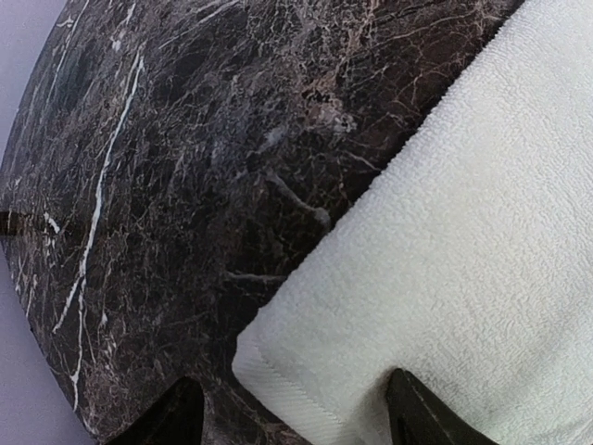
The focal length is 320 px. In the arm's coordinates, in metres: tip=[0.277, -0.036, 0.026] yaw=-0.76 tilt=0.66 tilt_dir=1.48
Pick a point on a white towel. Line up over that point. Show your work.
White towel: pixel (454, 277)
Where the gripper would land: (314, 375)
Gap right in the picture: about 0.047 m
Gap up in the picture: about 0.036 m
Picture right, in the arm's axes = (cos(yaw), sin(yaw)) = (cos(-0.76), sin(-0.76)) = (0.725, -0.689)
Picture up, in the arm's axes = (-sin(yaw), cos(yaw)) = (0.689, 0.725)
Move = gap right * picture right + gap up * picture up = 0.047 * (0.725, -0.689) + 0.036 * (0.689, 0.725) = (0.059, -0.006) m
Goal = tip + move = (0.277, -0.036) + (0.059, -0.006) = (0.336, -0.042) m
Length of the move = sqrt(0.059^2 + (-0.006)^2) = 0.059 m
Lined up already (within 0.02 m)? 0.059 >= 0.02, so no
